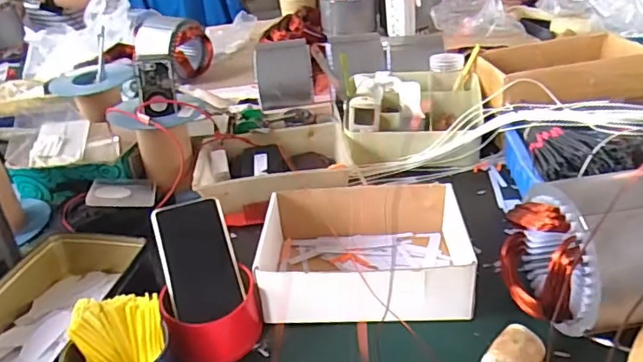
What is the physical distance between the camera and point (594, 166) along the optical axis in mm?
651

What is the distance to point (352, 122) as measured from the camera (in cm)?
87.0

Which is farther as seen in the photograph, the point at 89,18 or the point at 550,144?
the point at 89,18

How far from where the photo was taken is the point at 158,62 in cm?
81.1

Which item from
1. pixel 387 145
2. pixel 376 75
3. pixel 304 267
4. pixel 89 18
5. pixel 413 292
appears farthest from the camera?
pixel 89 18

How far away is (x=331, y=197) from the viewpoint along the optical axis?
733mm

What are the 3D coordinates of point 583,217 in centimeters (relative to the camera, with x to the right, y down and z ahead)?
(24.4, 3.4, 48.0)

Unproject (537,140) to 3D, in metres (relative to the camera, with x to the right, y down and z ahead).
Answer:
(0.311, -0.058, 0.742)

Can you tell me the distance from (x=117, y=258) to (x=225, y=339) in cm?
24.3

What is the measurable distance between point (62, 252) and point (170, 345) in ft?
0.94

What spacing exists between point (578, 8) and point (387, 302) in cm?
118.3

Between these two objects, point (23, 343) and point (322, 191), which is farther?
point (322, 191)

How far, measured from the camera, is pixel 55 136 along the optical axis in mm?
912

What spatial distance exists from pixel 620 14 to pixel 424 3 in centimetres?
51.3

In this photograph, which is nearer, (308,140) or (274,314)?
(274,314)

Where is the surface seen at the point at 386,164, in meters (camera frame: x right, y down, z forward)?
(0.113, -0.028, 0.892)

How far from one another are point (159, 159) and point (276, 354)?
0.44 metres

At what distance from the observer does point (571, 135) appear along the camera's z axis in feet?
2.36

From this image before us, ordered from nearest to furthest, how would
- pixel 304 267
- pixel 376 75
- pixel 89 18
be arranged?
pixel 304 267 → pixel 376 75 → pixel 89 18

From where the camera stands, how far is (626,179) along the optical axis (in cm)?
50.2

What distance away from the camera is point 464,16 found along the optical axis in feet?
4.93

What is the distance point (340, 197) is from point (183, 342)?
0.31 metres

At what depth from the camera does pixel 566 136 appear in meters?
0.72
